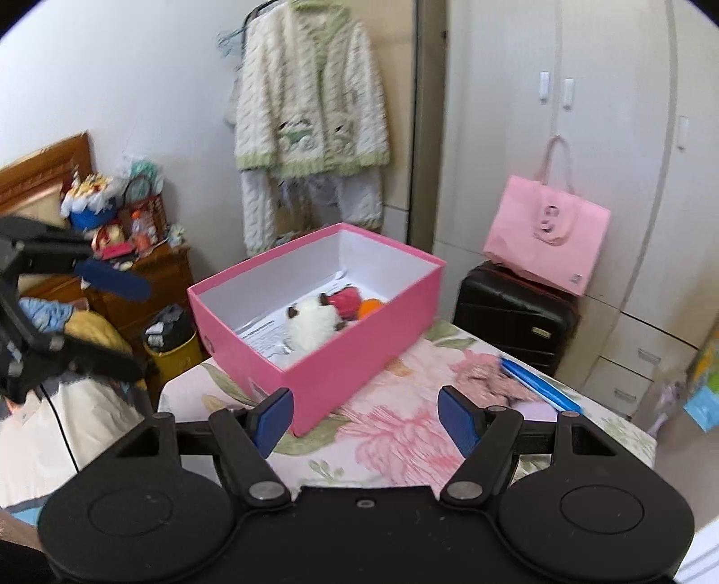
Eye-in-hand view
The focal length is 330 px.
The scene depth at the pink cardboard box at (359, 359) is 37 cm.
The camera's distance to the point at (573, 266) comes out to 75 cm.
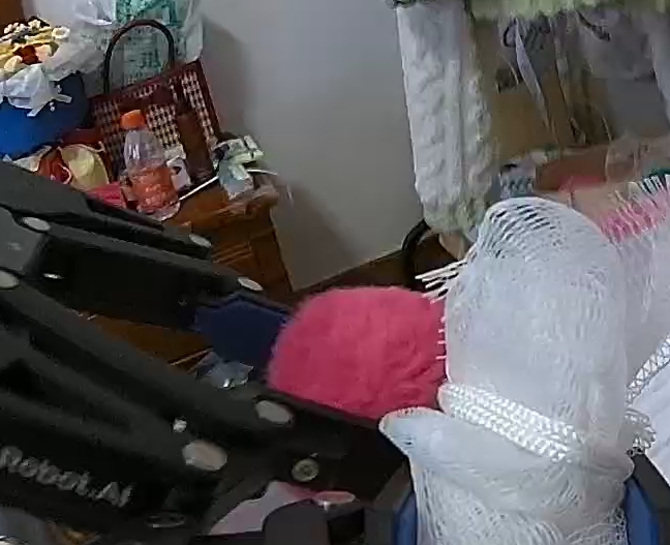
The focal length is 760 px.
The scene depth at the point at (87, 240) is 19 cm.
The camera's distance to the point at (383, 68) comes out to 155 cm.
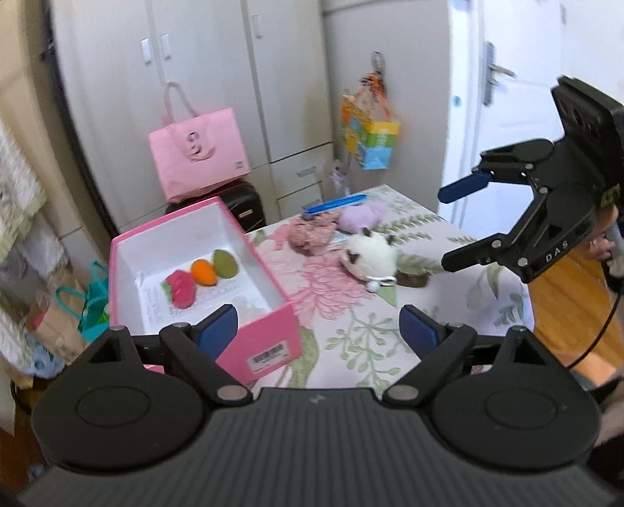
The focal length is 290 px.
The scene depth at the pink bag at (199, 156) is 91 cm.
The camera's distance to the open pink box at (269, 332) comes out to 29 cm.
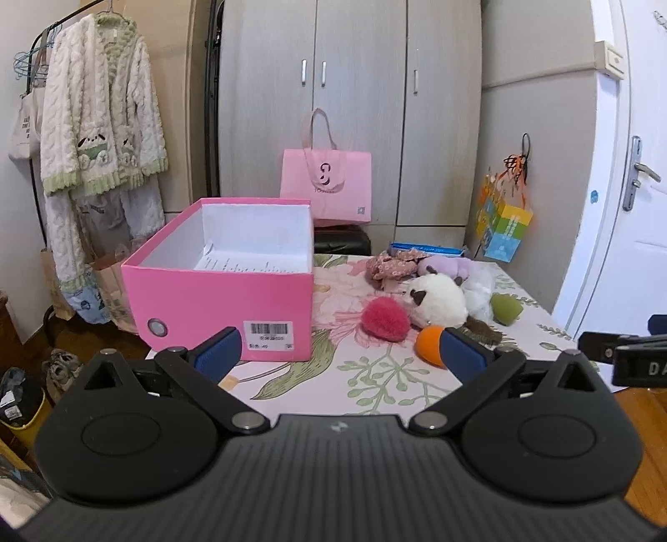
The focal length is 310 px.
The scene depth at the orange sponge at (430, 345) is 32 cm.
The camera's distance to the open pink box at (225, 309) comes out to 29 cm.
